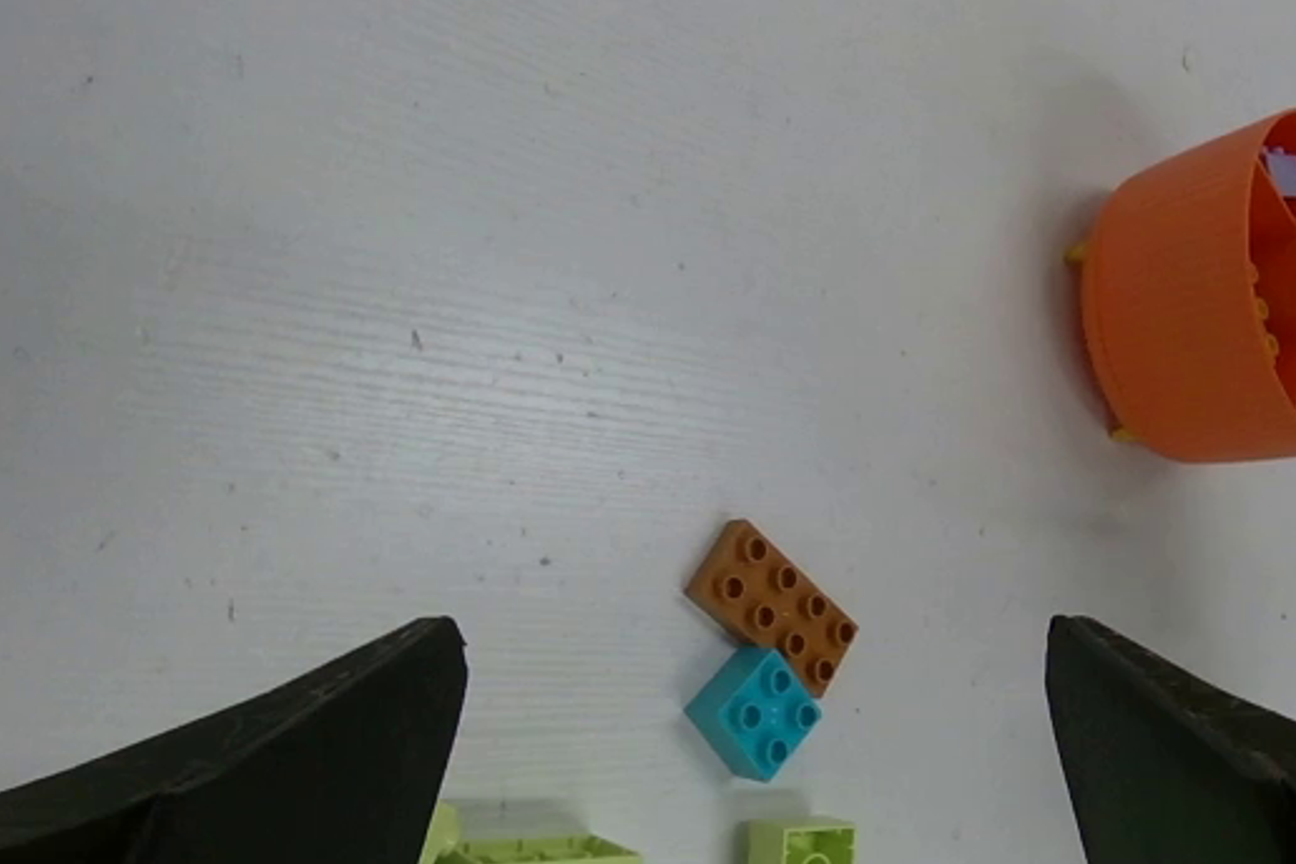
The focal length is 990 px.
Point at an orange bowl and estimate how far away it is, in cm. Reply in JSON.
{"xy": [1194, 317], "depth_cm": 39.6}
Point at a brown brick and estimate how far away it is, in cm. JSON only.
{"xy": [772, 604], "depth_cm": 33.4}
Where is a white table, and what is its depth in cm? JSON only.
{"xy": [478, 217], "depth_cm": 28.8}
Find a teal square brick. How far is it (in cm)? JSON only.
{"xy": [754, 714], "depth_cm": 31.5}
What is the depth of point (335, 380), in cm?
26.2
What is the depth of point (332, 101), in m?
0.265
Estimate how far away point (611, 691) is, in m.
0.306
